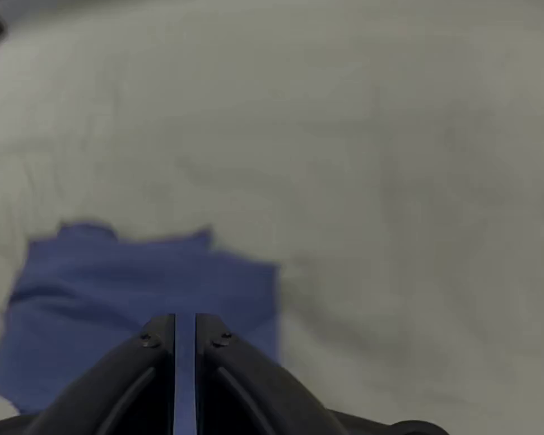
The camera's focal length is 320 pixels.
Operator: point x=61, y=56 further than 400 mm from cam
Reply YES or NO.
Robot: YES
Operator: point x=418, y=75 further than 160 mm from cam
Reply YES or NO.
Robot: YES
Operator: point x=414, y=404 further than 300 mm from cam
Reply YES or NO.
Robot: NO
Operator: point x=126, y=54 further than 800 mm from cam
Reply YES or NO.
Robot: NO
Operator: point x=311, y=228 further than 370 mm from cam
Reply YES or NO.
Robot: NO
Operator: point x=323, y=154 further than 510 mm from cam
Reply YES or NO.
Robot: NO
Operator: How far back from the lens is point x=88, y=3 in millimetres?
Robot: 695 mm
